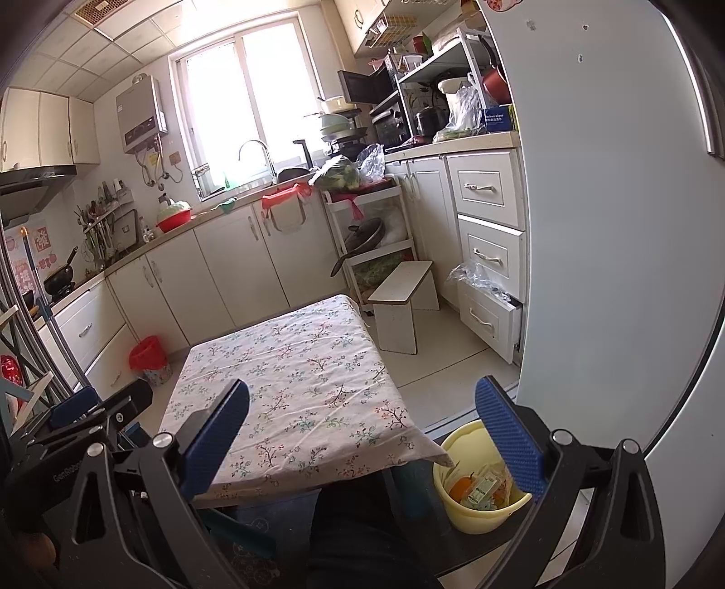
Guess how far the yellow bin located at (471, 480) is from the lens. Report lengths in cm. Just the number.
55
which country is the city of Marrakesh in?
Marrakesh is in Morocco.
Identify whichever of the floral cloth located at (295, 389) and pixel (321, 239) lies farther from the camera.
pixel (321, 239)
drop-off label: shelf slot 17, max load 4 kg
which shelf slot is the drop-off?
The drop-off is shelf slot 17.
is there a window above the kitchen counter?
Yes, there's a window above the counter.
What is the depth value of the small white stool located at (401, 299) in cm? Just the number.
104
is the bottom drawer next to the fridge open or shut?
slightly open
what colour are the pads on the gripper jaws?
blue
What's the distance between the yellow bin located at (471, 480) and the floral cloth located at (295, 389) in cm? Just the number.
48
